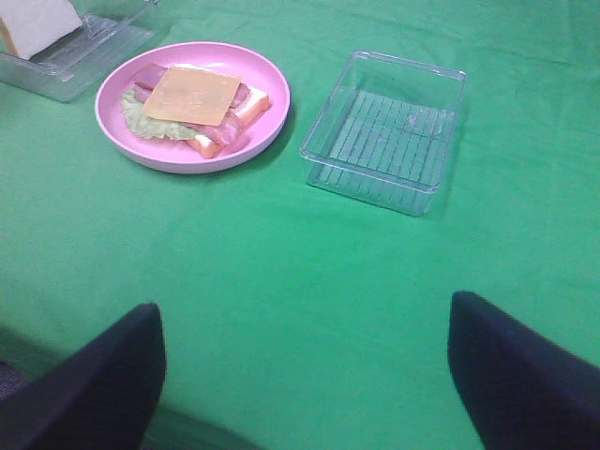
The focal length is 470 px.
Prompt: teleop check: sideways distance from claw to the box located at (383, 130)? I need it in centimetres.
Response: 10.4 cm to the right

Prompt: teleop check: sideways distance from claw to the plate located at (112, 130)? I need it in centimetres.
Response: 18.4 cm to the left

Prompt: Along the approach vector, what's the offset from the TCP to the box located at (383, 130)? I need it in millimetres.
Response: Around 420 mm

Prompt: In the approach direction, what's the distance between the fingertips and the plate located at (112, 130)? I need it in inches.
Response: Around 15.0 in

